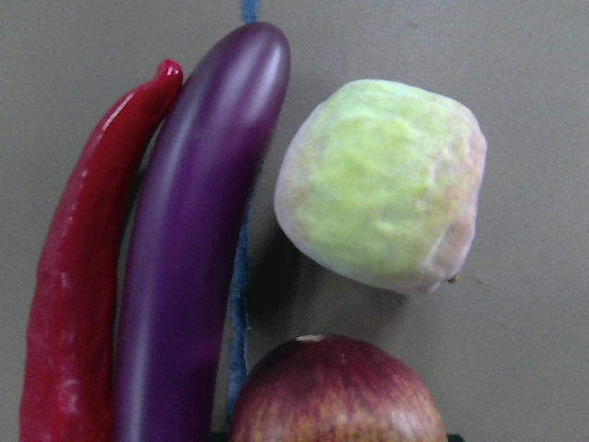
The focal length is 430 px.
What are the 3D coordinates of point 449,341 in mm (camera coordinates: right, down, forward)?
(69, 54, 190)

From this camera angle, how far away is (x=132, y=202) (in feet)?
0.628

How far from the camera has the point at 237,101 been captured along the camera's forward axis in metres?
0.165

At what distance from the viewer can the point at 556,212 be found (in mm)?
197

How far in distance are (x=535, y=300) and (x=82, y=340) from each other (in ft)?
0.630

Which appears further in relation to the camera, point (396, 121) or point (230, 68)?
point (230, 68)

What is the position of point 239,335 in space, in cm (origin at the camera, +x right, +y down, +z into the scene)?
(-2.5, 5.2, 18.9)

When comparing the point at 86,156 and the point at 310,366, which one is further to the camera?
the point at 86,156

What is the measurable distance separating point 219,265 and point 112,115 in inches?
2.97

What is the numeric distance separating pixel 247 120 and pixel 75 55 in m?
0.105

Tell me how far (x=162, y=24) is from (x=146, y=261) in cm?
12.2

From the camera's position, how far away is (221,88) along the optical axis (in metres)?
0.165

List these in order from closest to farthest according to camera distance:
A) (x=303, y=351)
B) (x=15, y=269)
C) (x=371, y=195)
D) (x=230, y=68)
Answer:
(x=371, y=195) < (x=303, y=351) < (x=230, y=68) < (x=15, y=269)

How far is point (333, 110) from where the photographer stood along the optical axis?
5.32 inches

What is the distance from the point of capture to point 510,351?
7.45 inches

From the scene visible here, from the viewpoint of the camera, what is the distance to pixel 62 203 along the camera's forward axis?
169 millimetres

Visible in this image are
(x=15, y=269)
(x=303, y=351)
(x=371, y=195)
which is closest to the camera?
(x=371, y=195)

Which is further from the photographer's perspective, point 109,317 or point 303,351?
point 109,317

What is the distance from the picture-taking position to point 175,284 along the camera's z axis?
0.156 m

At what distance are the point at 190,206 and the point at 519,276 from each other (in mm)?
148

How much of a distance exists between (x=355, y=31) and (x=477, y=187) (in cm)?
11.8

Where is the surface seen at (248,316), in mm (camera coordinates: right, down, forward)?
(-21, 43, 190)

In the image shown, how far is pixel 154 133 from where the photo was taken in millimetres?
183
